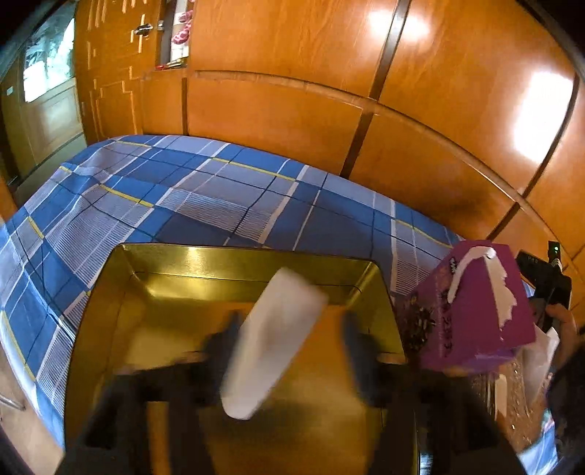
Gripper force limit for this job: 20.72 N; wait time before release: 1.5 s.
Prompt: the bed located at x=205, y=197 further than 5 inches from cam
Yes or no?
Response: yes

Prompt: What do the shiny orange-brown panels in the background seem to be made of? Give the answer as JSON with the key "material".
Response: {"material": "wood"}

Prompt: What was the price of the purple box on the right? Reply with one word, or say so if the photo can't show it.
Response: Can't tell

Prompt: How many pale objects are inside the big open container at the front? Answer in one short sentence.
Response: There is one pale object inside the container.

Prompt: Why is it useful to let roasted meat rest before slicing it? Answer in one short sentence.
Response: Resting helps the meat keep more of its juices when it is cut.

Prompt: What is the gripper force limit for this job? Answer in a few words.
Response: 20.72 N

